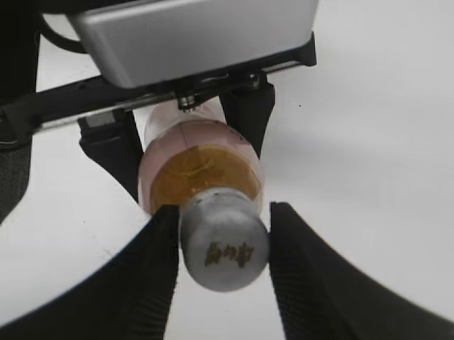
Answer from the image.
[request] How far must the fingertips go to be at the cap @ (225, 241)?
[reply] around 0.012 meters
